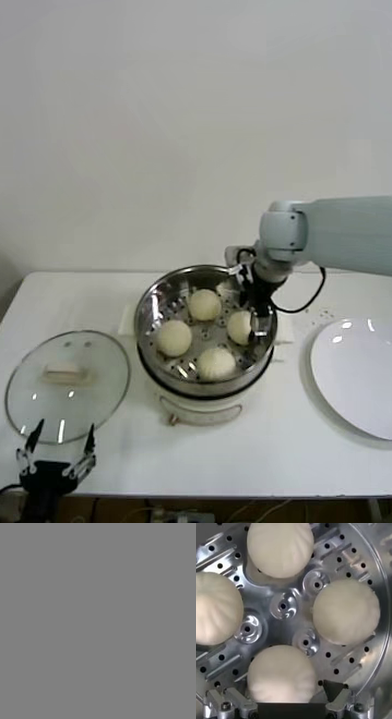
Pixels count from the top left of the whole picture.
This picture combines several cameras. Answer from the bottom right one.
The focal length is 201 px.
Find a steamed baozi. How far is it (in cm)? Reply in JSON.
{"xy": [281, 673], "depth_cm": 22.0}
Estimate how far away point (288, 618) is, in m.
0.24
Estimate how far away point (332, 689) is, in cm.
19.3
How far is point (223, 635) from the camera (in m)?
0.20
